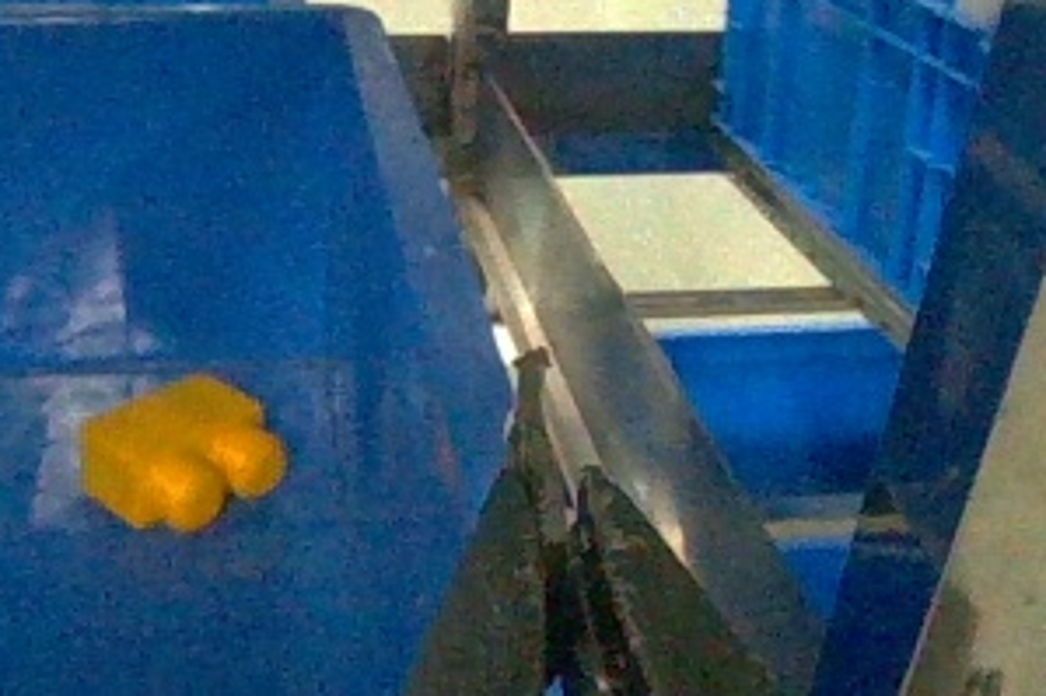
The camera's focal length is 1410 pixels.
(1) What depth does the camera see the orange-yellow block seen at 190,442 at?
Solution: ~54.6 cm
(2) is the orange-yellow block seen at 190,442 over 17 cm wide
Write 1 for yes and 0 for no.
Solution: 0
